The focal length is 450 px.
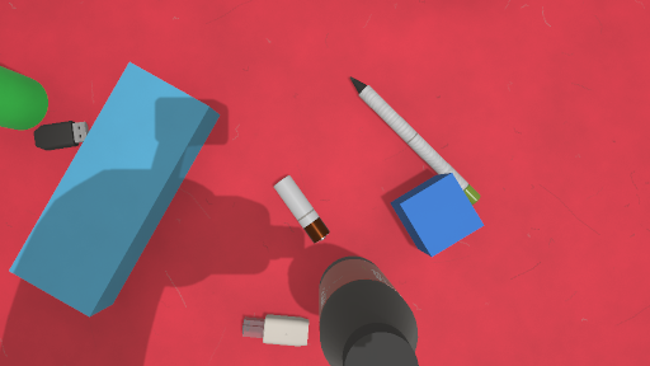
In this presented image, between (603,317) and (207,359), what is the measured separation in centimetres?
28.8

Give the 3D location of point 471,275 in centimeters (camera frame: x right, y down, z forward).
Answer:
(10.6, 6.7, 32.7)

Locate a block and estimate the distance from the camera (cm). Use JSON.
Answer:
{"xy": [114, 192], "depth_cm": 29.1}

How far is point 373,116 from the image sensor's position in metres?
0.328

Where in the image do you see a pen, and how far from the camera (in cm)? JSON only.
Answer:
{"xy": [411, 136], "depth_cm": 31.7}

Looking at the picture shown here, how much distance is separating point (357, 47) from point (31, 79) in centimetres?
23.7

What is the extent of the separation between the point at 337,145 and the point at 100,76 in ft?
0.595

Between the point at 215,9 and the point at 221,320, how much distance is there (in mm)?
228

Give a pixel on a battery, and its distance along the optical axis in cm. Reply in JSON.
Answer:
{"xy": [301, 209], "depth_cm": 31.1}

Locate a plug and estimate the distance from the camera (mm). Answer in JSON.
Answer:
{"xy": [277, 329], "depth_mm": 309}

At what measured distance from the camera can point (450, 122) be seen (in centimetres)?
32.9

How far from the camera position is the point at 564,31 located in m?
0.331

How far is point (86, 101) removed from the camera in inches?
12.77

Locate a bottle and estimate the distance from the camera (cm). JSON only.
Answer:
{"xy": [366, 325], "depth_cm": 19.1}

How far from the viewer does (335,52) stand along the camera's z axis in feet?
1.077

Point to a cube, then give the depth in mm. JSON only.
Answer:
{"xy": [437, 214], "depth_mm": 287}

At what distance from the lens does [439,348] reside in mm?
325

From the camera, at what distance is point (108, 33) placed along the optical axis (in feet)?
1.068

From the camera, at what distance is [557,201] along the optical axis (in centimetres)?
32.9

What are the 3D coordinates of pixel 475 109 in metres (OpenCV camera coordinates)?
(0.110, -0.054, 0.329)
